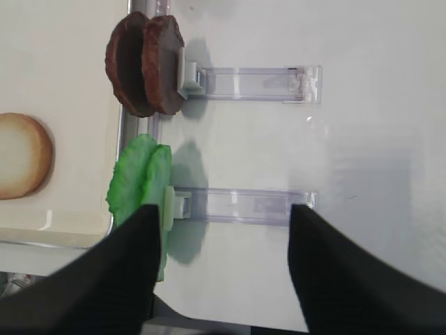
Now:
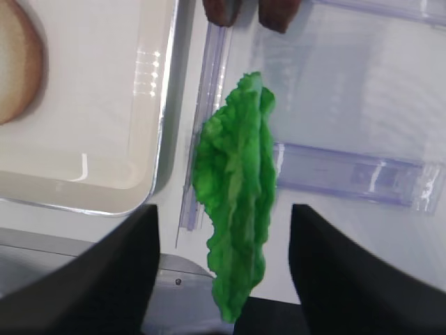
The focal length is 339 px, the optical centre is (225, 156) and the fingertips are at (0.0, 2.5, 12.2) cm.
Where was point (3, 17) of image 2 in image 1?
[29, 131]
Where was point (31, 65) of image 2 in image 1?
[43, 157]
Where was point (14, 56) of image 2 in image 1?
[33, 152]
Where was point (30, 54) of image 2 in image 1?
[43, 150]
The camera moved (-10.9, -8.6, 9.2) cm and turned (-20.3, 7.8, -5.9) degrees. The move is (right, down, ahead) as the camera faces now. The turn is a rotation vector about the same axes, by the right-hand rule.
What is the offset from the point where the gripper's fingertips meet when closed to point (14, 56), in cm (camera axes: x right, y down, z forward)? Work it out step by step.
In image 1: (33, 152)
Lens distortion: small
With the camera's turn undone = (33, 152) rotated by (20.3, -7.8, 5.9) degrees = (-46, -8)
Shift in y = -8 - 56 = -64 px
Pixels from centre = -8 - 156 = -164 px
Depth = (focal length * move down - pixels from centre * move ahead) / shift = (339 * (-8.6) - (-164) * 9.2) / (-64) = (-2915.4 - (-1508.8)) / (-64) = -1406.6 / (-64) = 22.0 cm
Right of the camera ~ -13.5 cm
Down from the camera ~ -6.4 cm
From the fingertips = (right, down, depth) - fingertips = (-13.5, -6.4, 22.0) - (0.0, 2.5, 12.2) = (-13.5, -8.9, 9.8) cm
If I closed now, would that point be between the fingertips? no
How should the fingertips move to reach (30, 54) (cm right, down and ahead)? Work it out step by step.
In image 1: (43, 150)
Lens distortion: small
With the camera's turn undone = (43, 150) rotated by (20.3, -7.8, 5.9) degrees = (-33, -9)
Shift in x = -33 - 30 = -63 px
Pixels from centre = -33 - 225 = -258 px
Depth = (focal length * move right - pixels from centre * move ahead) / shift = (339 * (-10.9) - (-258) * 9.2) / (-63) = (-3695.1 - (-2373.6)) / (-63) = -1321.5 / (-63) = 21.0 cm
Right of the camera = (x - centre x) * depth / focal length = (30 - 225) * 21.0 / 339 = -12.1 cm
Down from the camera = (y - centre y) * depth / focal length = (54 - 156) * 21.0 / 339 = -6.3 cm
From the fingertips = (right, down, depth) - fingertips = (-12.1, -6.3, 21.0) - (0.0, 2.5, 12.2) = (-12.1, -8.8, 8.8) cm
If I closed now, would that point be between the fingertips? no
